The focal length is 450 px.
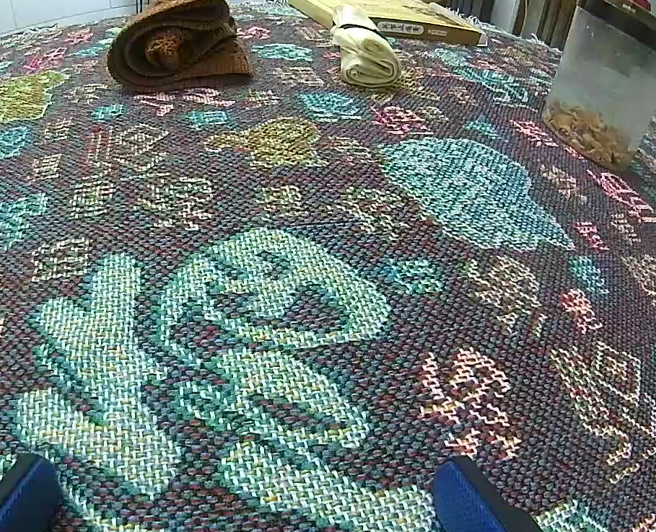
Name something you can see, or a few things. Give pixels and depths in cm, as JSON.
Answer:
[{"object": "folded brown knitted cloth", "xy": [180, 41], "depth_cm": 23.8}, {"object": "flat yellow box", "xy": [389, 16], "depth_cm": 39.8}, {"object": "worktop", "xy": [488, 283], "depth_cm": 16.8}, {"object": "rolled cream cloth", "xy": [363, 49], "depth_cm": 26.5}]

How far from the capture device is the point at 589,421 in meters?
0.131

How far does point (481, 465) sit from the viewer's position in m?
0.115

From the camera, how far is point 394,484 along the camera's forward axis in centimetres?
10.8

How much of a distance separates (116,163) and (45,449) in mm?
138

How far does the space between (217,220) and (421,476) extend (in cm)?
11.7

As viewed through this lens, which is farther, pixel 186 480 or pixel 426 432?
pixel 426 432

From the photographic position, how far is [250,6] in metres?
0.437

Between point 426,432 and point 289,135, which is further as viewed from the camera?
point 289,135

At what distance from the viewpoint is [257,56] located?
0.311 metres

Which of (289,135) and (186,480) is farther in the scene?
(289,135)

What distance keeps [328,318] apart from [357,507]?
6.1 centimetres

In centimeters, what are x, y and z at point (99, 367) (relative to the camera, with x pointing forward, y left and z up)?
(11.5, 6.6, -2.9)

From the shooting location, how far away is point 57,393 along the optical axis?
0.353 feet

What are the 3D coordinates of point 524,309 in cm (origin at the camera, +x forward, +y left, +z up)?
(16.2, -7.7, -1.4)

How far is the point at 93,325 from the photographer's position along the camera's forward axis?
125 mm

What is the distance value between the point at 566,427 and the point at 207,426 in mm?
116

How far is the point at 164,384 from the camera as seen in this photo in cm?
11.6
